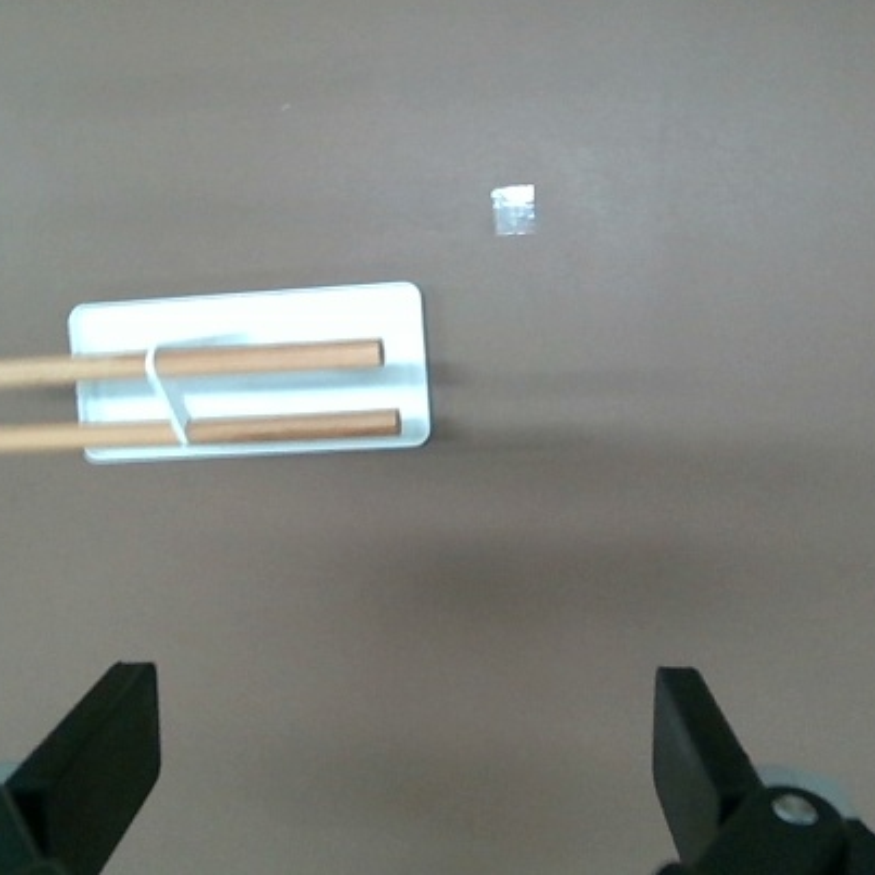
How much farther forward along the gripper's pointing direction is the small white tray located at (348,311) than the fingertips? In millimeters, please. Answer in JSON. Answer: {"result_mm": 387}
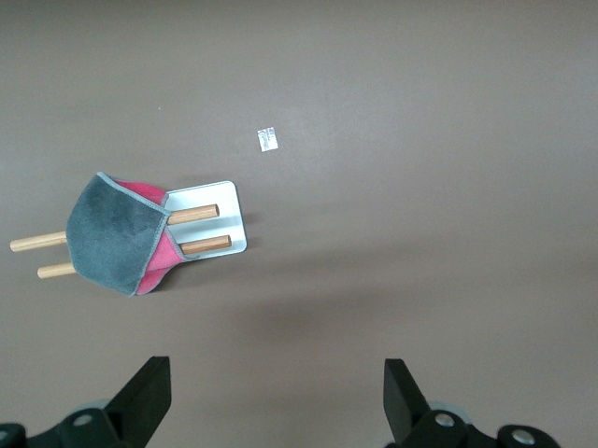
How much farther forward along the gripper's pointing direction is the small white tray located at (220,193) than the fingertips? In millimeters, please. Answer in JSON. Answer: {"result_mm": 371}
